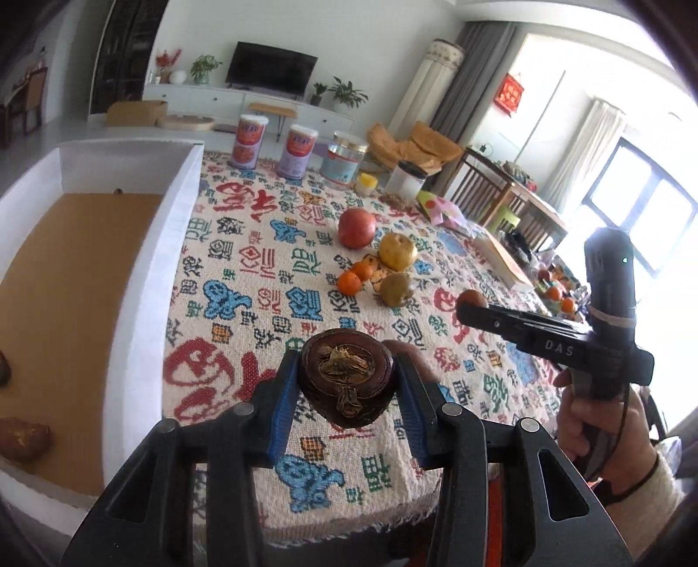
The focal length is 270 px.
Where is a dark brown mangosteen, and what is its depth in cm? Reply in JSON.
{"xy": [347, 379], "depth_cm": 10.4}
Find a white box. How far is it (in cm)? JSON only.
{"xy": [144, 278], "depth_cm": 15.6}
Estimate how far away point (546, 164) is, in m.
2.46
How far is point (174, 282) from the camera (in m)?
0.28
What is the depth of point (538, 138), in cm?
219.2
